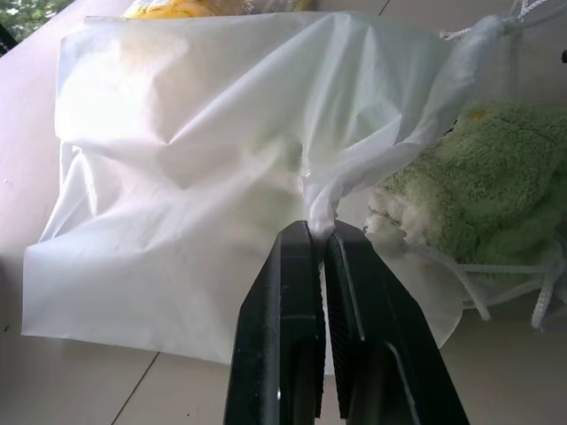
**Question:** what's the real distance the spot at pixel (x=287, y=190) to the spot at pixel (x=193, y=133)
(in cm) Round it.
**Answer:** 5 centimeters

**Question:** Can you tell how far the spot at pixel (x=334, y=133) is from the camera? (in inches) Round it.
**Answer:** 5 inches

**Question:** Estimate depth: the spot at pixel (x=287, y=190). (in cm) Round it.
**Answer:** 14 centimeters

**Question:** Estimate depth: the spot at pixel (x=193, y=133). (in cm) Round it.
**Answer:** 15 centimeters

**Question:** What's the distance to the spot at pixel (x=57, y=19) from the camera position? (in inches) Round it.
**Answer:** 19 inches

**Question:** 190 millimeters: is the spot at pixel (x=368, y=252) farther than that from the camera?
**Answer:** no

